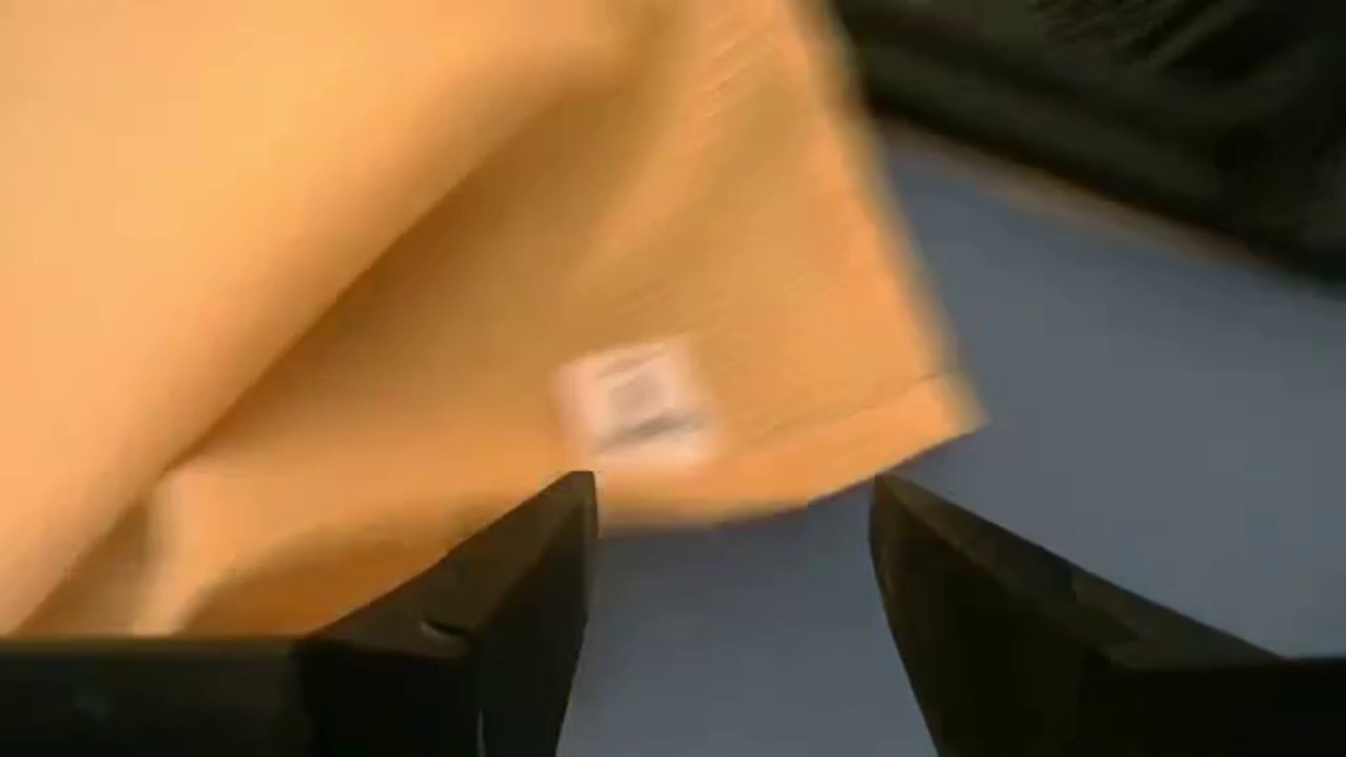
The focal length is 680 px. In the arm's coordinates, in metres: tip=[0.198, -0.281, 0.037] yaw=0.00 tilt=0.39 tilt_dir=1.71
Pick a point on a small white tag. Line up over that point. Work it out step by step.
Small white tag: pixel (638, 413)
Where the gripper would land: (737, 479)
Gap right in the image ≈ -0.020 m
Gap up in the image ≈ 0.013 m
Image right, in the arm's axes = (cos(yaw), sin(yaw)) = (cos(0.00), sin(0.00)) = (1.000, 0.000)
Image up, in the arm's axes = (-sin(yaw), cos(yaw)) = (0.000, 1.000)
Move = gap right × image right + gap up × image up = -0.020 × (1.000, 0.000) + 0.013 × (0.000, 1.000) = (-0.020, 0.013) m
Goal = tip + move = (0.198, -0.281) + (-0.020, 0.013) = (0.178, -0.268) m
Length of the move = √((-0.020)² + 0.013²) = 0.024 m
Already lined up (within 0.02 m)? 0.024 ≥ 0.02, so no
